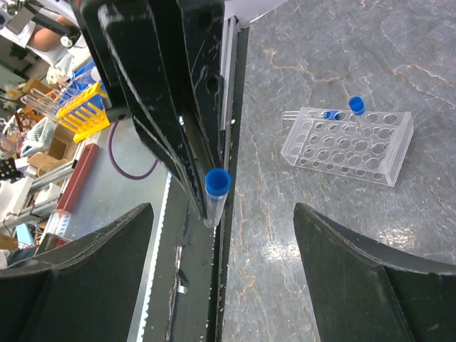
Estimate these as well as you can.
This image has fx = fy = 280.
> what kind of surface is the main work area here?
It's a grey, speckled tabletop with lighter vein-like streaks, like stone or a stone-look laminate.
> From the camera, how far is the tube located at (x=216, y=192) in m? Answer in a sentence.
Relative to the camera, the tube located at (x=216, y=192) sits at a depth of 0.144 m.
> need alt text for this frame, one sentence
A robot's wrist view of a clear rack on a grey speckled table, with a small blue-capped tube by a black gripper.
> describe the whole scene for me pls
The view looks down at a grey speckled table from a gripper, with its dark fingers at the bottom edge and another black gripper-like device coming in from the top next to a small blue-capped tube. A clear rack with rows of round holes sits on the table with a couple more blue-capped items at one end. Off to the left there's a light-coloured surface and a cluttered background with a yellow rack or bin and other odds and ends.
